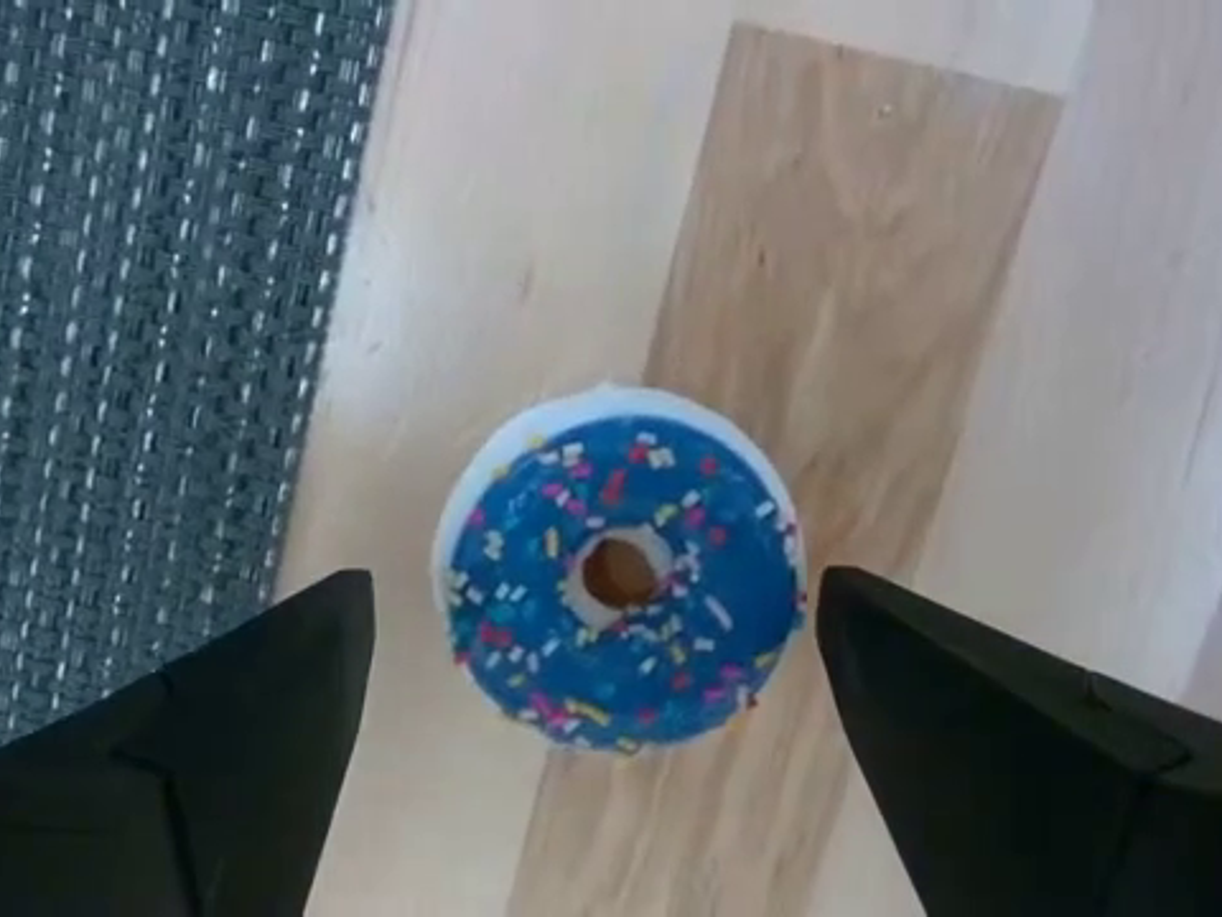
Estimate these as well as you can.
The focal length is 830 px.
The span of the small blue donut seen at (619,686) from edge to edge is 4 centimeters.
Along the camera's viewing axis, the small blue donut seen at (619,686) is 11 centimeters out.
